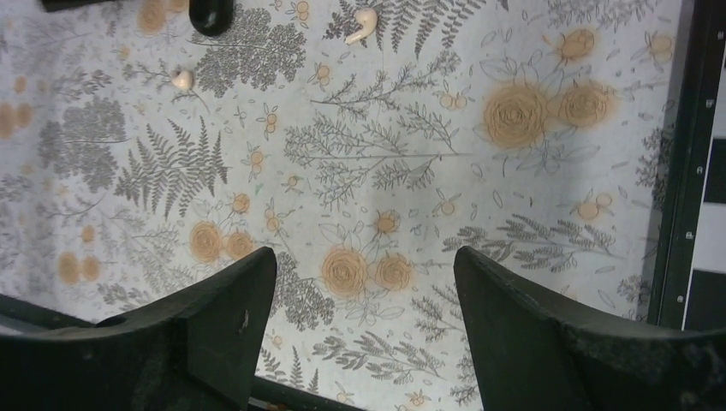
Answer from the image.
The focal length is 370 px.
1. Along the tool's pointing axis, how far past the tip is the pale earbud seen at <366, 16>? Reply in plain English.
About 8.4 inches along the axis.
